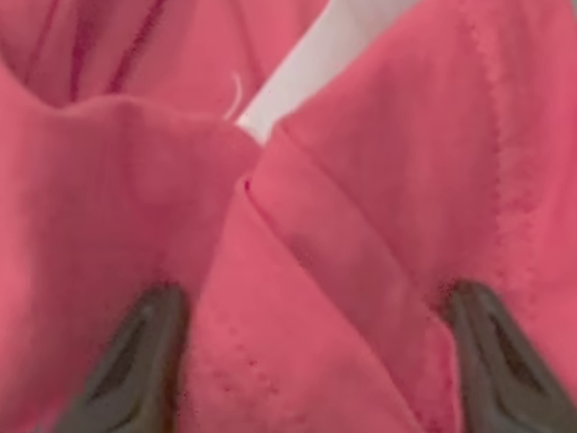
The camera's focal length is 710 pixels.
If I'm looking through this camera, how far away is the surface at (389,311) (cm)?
9.6 centimeters
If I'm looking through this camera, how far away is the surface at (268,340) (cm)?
8.6 centimeters
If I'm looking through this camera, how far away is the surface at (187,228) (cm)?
10.0 centimeters
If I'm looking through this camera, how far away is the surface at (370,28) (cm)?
11.4 centimeters
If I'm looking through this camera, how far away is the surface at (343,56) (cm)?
11.3 centimeters
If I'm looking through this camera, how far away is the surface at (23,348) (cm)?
8.8 centimeters
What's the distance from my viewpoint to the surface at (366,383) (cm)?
8.3 centimeters
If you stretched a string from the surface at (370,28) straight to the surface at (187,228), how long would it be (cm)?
4.5 centimeters
